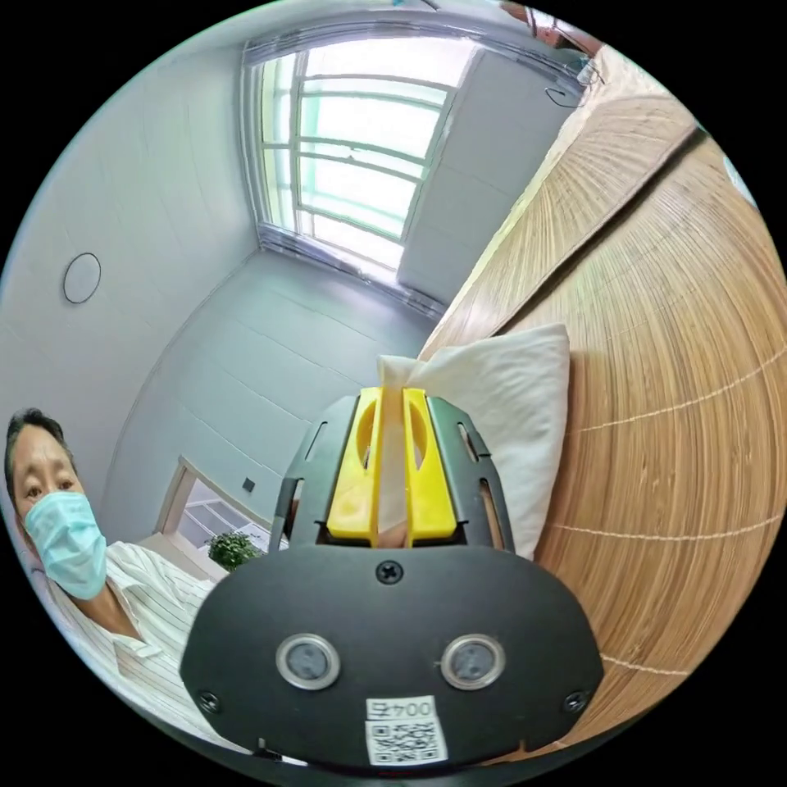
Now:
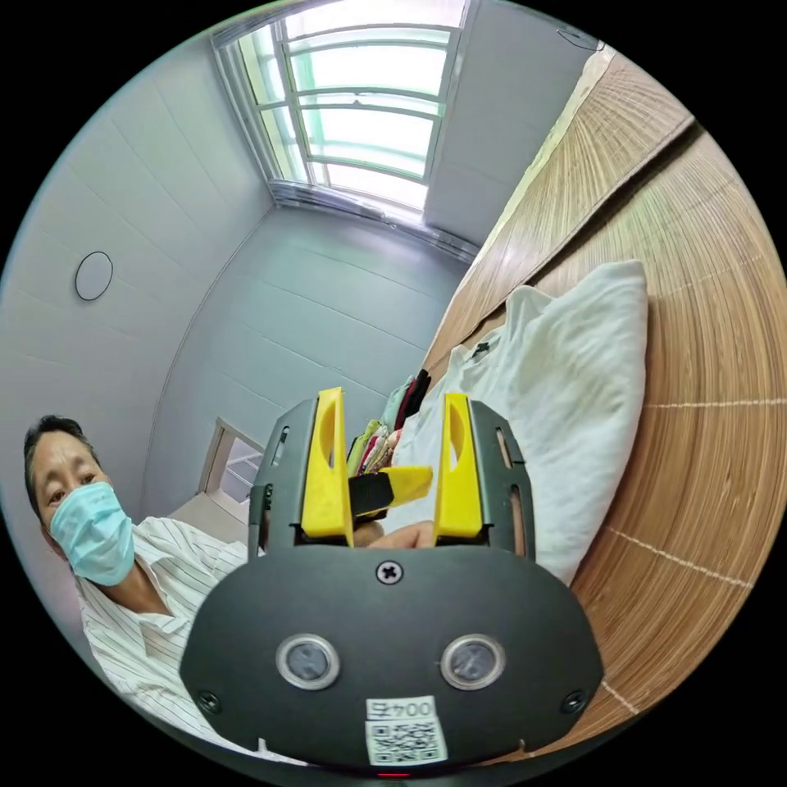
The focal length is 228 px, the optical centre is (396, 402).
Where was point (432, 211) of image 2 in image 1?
[406, 271]
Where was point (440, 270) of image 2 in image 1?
[409, 327]
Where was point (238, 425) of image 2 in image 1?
[201, 466]
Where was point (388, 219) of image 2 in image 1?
[364, 275]
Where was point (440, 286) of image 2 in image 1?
[407, 342]
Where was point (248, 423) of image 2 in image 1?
[211, 465]
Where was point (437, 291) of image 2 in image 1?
[404, 346]
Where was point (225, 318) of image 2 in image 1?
[198, 354]
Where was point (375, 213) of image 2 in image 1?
[352, 268]
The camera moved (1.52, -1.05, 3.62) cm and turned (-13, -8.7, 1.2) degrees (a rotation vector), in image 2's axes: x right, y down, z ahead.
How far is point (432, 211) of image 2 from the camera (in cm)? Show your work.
Match in image 1: (406, 271)
Lens distortion: too large to triangulate
Depth by eye ≈ 171.8 cm
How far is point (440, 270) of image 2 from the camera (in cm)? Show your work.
Match in image 1: (409, 327)
Lens distortion: too large to triangulate
Depth by eye ≈ 213.0 cm
